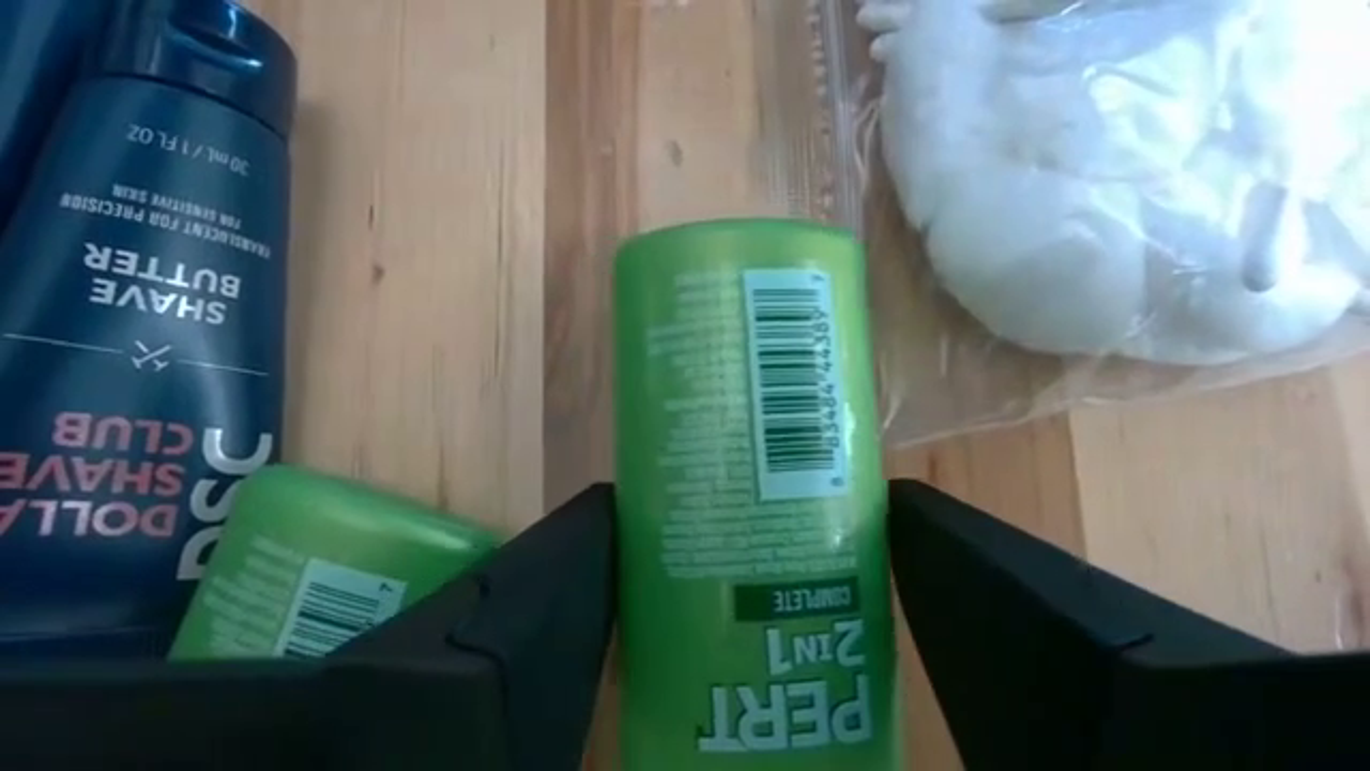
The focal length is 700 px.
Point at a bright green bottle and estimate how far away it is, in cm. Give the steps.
Location: (737, 407)
Endpoints: (618, 499), (887, 492)
Span in pixels = √((887 − 618)² + (499 − 492)²) = 269 px
Actual span ≈ 3.6 cm
Depth = focal length × actual span ÷ span in pixels = 700 × 3.6 ÷ 269 = 9.4 cm
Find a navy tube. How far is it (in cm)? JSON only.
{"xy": [129, 322], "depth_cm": 9.8}
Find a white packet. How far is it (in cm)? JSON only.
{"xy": [1092, 174], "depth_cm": 9.7}
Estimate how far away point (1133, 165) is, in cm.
9.6
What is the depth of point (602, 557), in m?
0.090
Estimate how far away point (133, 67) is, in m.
0.104
